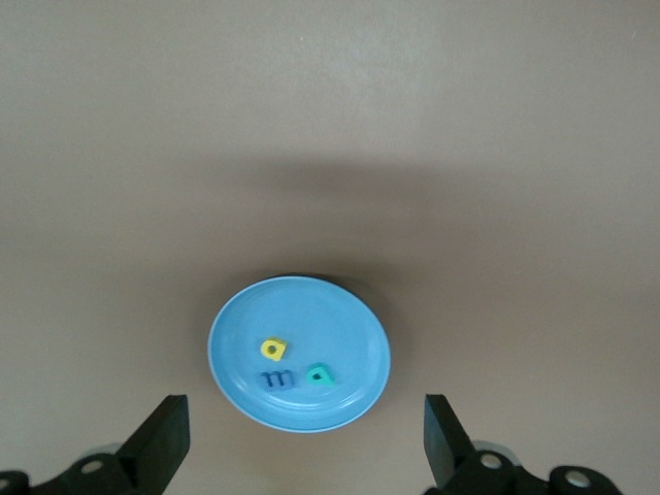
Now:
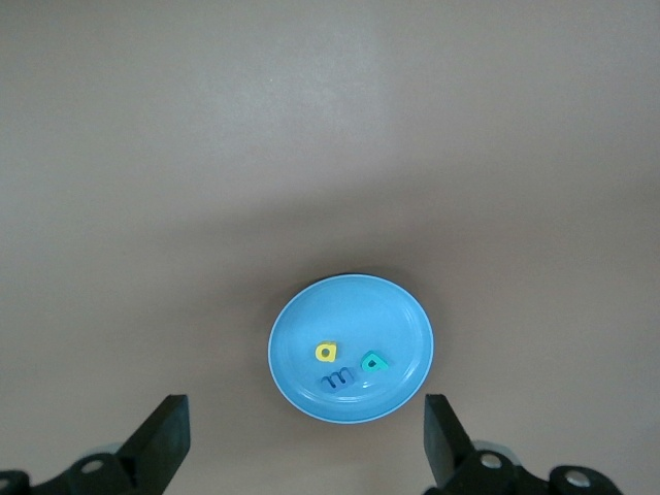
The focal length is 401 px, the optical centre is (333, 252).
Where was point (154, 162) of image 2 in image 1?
[147, 89]
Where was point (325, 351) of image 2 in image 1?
[272, 347]
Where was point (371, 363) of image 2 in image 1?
[317, 376]
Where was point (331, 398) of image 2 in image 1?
[264, 396]
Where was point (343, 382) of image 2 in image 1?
[282, 384]
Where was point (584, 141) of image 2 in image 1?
[627, 220]
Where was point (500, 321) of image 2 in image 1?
[466, 377]
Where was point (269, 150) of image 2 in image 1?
[276, 117]
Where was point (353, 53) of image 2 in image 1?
[403, 36]
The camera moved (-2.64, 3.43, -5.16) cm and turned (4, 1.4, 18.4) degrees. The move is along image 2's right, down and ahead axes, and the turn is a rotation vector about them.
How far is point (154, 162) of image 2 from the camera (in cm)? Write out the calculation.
Same point in image 1: (147, 89)
Lens distortion: small
Corrected for the turn = (147, 89) rotated by (-4, -1.4, -18.4) degrees = (102, 186)
Disparity in x = 102 - 154 = -52 px
Pixels from centre = 102 - 333 = -231 px
Depth = (focal length · move right - pixels from centre · move ahead) / disparity = (401 · (-2.64) - (-231) · (-5.16)) / (-52) = (-1058.64 - 1191.96) / (-52) = -2250.6 / (-52) = 43.3 cm
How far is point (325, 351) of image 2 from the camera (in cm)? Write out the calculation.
Same point in image 1: (272, 347)
Lens distortion: small
Corrected for the turn = (272, 347) rotated by (-4, -1.4, -18.4) degrees = (299, 393)
Disparity in y = 393 - 351 = 42 px
Pixels from centre = 393 - 252 = 141 px
Depth = (focal length · move down - pixels from centre · move ahead) / disparity = (401 · 3.43 - 141 · (-5.16)) / 42 = (1375.43 - (-727.56)) / 42 = 2102.99 / 42 = 50.1 cm
